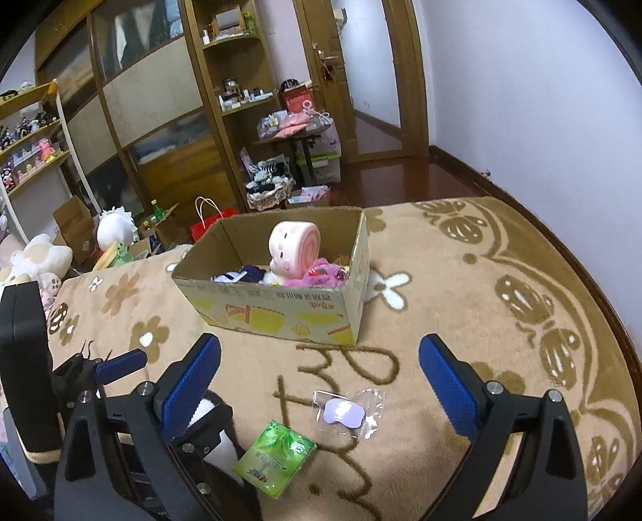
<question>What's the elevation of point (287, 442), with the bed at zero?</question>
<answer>0.029 m</answer>
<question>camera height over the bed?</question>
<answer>0.275 m</answer>
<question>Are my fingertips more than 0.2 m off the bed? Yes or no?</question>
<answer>No</answer>
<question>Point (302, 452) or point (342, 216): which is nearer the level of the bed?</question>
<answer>Point (302, 452)</answer>
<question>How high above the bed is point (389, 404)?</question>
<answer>0.000 m</answer>
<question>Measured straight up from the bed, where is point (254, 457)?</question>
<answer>0.035 m</answer>
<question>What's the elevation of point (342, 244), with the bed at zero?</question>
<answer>0.049 m</answer>
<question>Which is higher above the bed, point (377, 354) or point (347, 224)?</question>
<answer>Point (347, 224)</answer>
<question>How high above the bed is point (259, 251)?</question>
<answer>0.033 m</answer>
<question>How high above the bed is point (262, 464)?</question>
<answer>0.036 m</answer>
